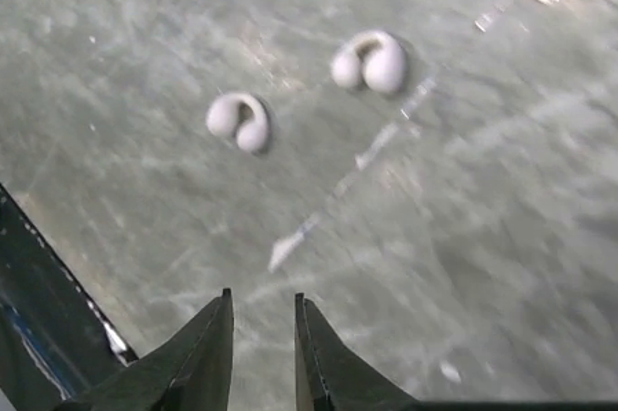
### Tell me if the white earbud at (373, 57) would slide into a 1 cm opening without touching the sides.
nope

